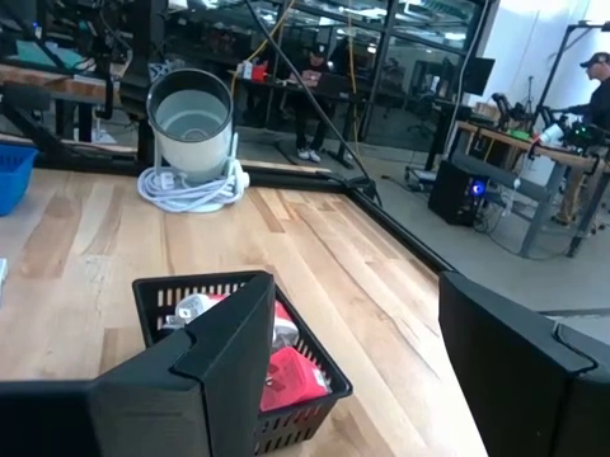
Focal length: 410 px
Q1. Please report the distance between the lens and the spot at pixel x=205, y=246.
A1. It's 52.1 centimeters away.

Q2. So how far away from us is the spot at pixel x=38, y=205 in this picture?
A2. Depth: 54.4 centimeters.

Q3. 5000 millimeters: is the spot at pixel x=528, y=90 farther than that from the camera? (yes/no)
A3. No

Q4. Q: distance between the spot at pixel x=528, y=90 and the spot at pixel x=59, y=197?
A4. 397.6 centimeters or so.

